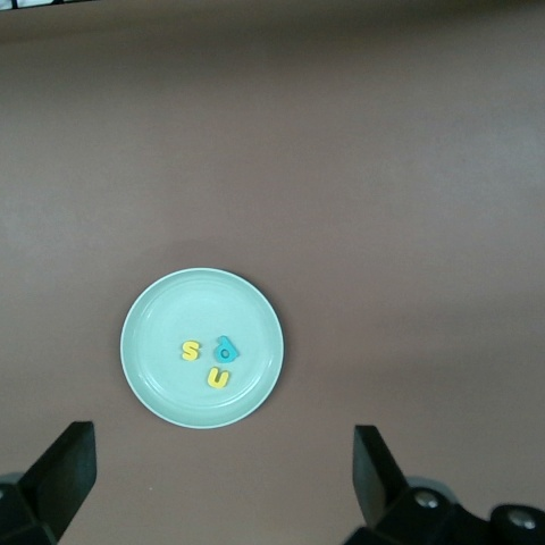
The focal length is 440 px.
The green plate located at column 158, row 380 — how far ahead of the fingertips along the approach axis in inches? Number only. 15.0
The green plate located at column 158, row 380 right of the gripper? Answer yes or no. No
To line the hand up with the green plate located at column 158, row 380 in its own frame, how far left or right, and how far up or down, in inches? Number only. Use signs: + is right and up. -4.4, -4.7
